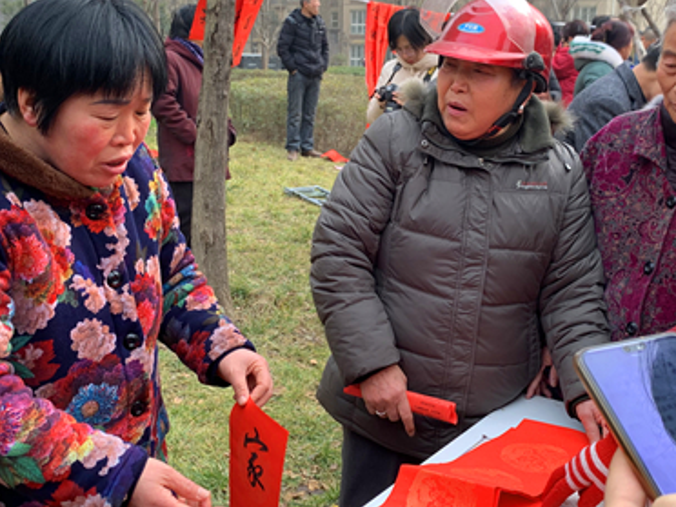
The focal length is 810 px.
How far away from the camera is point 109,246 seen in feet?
5.20

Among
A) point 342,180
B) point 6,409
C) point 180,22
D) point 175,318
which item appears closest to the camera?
point 6,409

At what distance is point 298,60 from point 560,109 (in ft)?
28.2

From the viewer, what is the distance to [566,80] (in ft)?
24.3

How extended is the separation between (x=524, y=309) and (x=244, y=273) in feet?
14.4

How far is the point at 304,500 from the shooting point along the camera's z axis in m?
3.58

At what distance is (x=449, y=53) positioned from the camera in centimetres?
215

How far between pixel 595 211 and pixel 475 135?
41 centimetres

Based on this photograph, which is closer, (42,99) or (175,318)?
(42,99)

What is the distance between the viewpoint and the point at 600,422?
195cm

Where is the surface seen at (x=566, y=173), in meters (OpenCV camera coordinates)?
(0.63, -0.22, 2.19)

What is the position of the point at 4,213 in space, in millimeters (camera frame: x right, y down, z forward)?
(-574, -70, 1423)

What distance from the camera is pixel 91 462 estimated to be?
4.57 feet

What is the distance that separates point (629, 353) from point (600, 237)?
1.16 meters

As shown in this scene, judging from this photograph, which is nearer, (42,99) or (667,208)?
(42,99)

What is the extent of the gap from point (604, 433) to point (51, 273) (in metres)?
1.28

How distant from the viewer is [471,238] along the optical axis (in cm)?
211

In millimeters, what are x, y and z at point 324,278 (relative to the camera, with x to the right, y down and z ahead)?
(-36, 68, 2187)

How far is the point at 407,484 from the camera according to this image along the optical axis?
172 cm

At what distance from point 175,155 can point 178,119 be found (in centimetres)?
26

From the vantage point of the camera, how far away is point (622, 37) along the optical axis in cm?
778

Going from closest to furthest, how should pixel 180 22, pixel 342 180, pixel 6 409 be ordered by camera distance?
pixel 6 409 → pixel 342 180 → pixel 180 22
